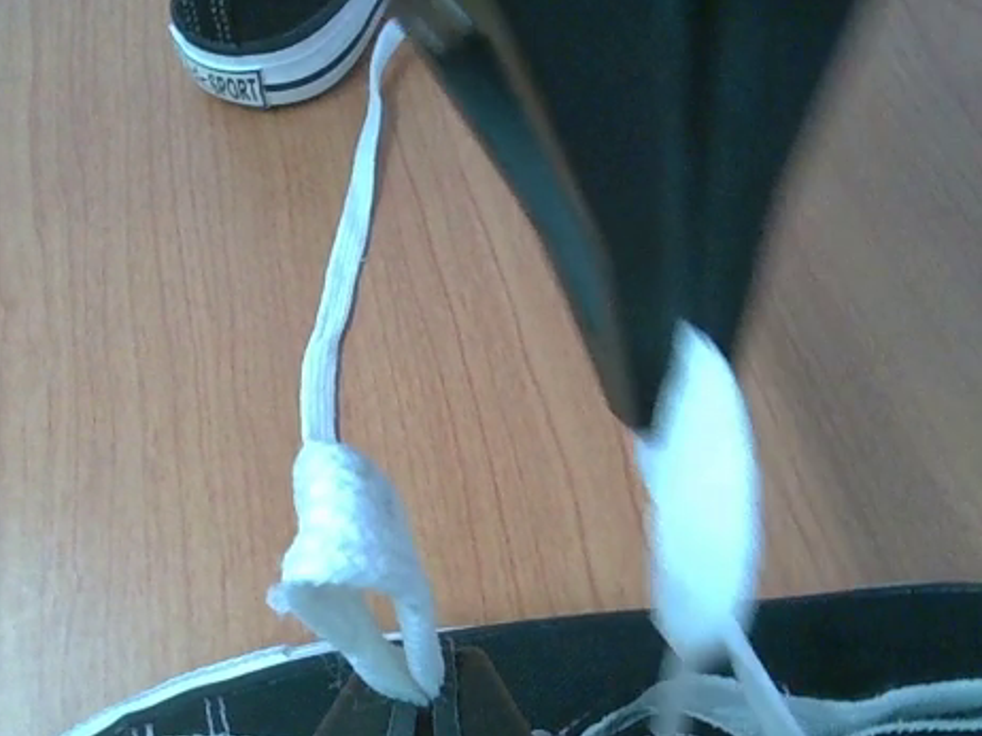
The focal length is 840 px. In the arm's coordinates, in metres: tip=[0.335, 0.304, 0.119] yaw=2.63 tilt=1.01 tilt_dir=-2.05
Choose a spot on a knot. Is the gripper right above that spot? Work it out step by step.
Knot: at (353, 547)
Where the gripper would land: (422, 693)
Error right in the image ≈ -0.004 m
Error up in the image ≈ 0.001 m
Image right, in the arm's axes = (cos(yaw), sin(yaw)) = (cos(2.63), sin(2.63)) = (-0.872, 0.490)
Image up, in the arm's axes = (-sin(yaw), cos(yaw)) = (-0.490, -0.872)
Move = error right × image right + error up × image up = -0.004 × (-0.872, 0.490) + 0.001 × (-0.490, -0.872) = (0.003, -0.003) m
New position = tip + move = (0.335, 0.304) + (0.003, -0.003) = (0.338, 0.301) m
Distance to move = √(0.003² + (-0.003)²) = 0.004 m
Lined up (within 0.02 m)? 0.004 < 0.02, so yes
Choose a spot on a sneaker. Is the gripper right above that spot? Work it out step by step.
Sneaker: at (277, 1)
Where the gripper would land: (422, 693)
Error right in the image ≈ -0.054 m
Error up in the image ≈ 0.232 m
Image right, in the arm's axes = (cos(yaw), sin(yaw)) = (cos(2.63), sin(2.63)) = (-0.872, 0.490)
Image up, in the arm's axes = (-sin(yaw), cos(yaw)) = (-0.490, -0.872)
Move = error right × image right + error up × image up = -0.054 × (-0.872, 0.490) + 0.232 × (-0.490, -0.872) = (-0.067, -0.229) m
New position = tip + move = (0.335, 0.304) + (-0.067, -0.229) = (0.268, 0.075) m
Distance to move = √((-0.067)² + (-0.229)²) = 0.239 m
Lined up (within 0.02 m)? 0.239 ≥ 0.02, so no
